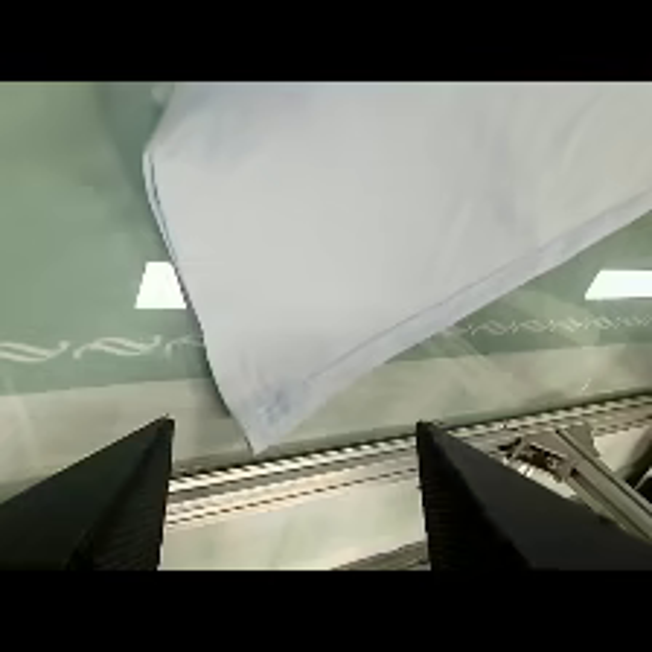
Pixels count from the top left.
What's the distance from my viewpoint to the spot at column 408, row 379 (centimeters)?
36.6 centimeters
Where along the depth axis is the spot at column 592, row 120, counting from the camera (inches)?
12.6 inches
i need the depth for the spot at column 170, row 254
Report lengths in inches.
9.5 inches
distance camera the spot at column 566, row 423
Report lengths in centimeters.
49.2 centimeters
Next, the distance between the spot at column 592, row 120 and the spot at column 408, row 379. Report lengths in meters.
0.151 meters
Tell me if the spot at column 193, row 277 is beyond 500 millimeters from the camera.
Nope
